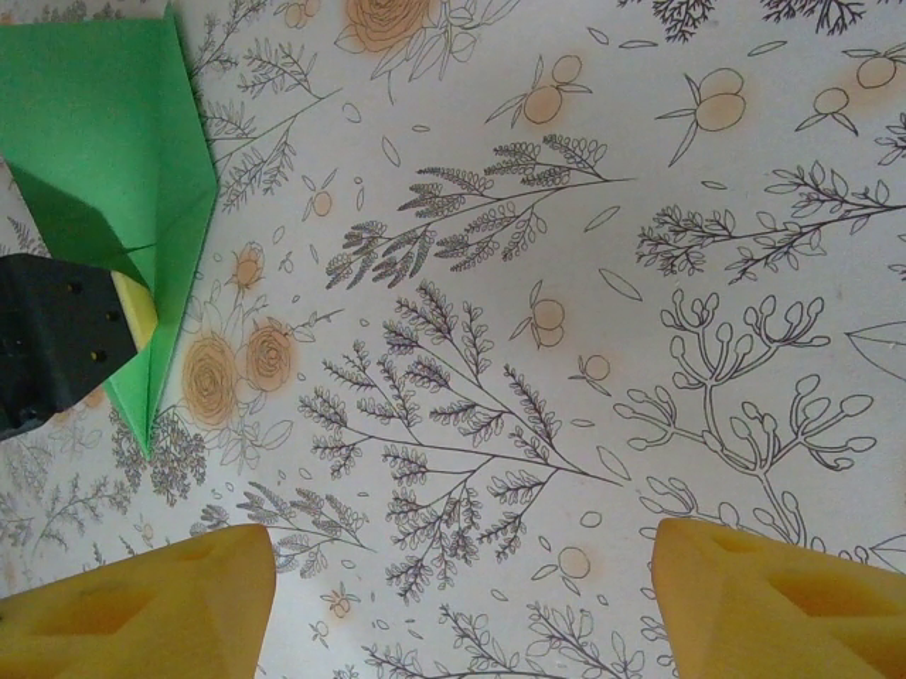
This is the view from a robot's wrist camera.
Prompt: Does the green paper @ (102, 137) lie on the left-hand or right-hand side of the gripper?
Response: Left

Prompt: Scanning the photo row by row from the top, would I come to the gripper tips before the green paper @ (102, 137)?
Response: No

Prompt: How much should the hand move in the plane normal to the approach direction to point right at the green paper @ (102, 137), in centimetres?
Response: Left: 16 cm, up: 5 cm

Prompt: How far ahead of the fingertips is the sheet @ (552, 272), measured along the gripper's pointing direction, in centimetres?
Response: 8 cm

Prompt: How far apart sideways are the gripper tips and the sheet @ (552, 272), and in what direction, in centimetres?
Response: Right: 3 cm

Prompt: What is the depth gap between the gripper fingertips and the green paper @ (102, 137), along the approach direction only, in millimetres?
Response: 199 mm

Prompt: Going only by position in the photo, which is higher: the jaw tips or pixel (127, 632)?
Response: The jaw tips

